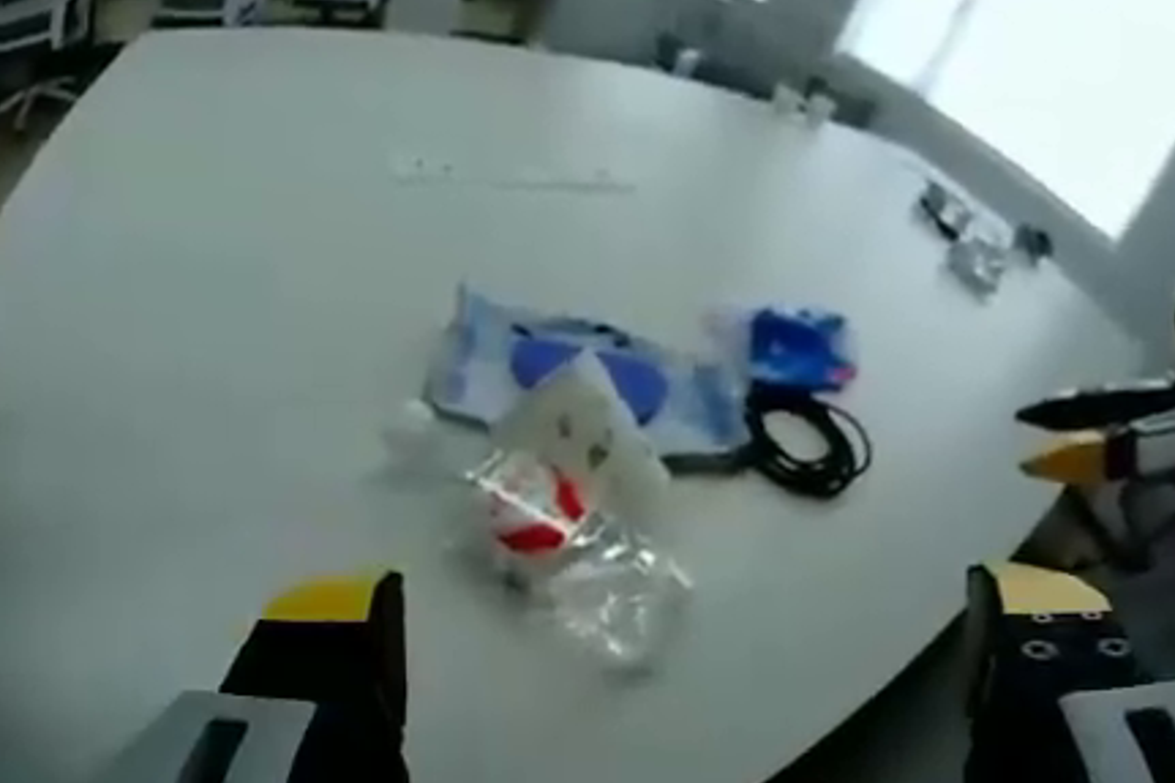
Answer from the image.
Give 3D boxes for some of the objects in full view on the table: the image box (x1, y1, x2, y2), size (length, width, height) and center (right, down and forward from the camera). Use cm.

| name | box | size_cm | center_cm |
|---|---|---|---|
| clear plastic bag | [466, 450, 690, 671] | [11.8, 5.5, 5.7] | [-0.8, 8.6, 27.6] |

